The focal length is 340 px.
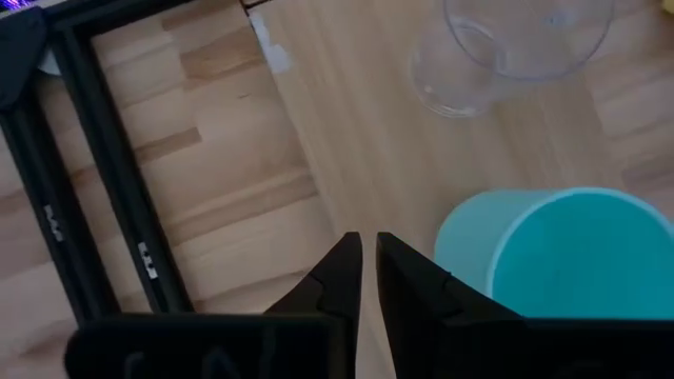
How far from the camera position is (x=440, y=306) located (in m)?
0.062

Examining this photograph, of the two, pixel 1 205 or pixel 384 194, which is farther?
pixel 1 205

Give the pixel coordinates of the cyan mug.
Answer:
[557, 258]

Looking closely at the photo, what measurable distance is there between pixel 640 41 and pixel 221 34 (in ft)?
1.098

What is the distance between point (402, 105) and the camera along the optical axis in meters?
0.227

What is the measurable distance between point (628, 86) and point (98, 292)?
1.460 feet

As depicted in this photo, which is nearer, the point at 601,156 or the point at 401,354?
the point at 401,354

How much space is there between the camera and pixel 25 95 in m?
0.250

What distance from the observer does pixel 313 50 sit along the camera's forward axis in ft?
0.737

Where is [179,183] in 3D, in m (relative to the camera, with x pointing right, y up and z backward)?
(-0.127, 0.008, -0.269)

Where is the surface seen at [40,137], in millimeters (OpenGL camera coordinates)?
(-225, 42, -254)

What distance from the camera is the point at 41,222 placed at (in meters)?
0.250

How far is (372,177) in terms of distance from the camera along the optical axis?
0.227 m

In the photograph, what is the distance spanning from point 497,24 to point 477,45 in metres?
0.020

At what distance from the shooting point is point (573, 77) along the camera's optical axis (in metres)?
0.229

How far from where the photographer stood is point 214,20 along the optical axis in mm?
267

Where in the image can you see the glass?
[506,47]

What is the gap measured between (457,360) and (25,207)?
0.336m

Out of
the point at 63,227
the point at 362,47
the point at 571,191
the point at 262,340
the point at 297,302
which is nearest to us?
the point at 262,340
